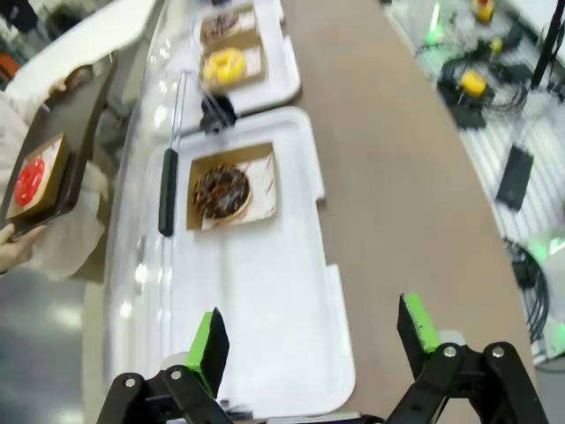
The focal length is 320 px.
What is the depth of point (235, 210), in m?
0.460
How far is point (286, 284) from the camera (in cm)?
42.4
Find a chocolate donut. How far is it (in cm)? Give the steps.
Pixel: (222, 190)
Edges: (194, 205), (247, 179)
Span in the image = sqrt((247 - 194)^2 + (205 - 179)^2) = 59 px
Real span ≈ 9.0 cm
Distance from the camera = focal length * real span / span in the image = 320 * 9.0 / 59 = 48.8 cm
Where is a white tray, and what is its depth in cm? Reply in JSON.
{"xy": [263, 271], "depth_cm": 43.9}
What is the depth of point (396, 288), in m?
0.392
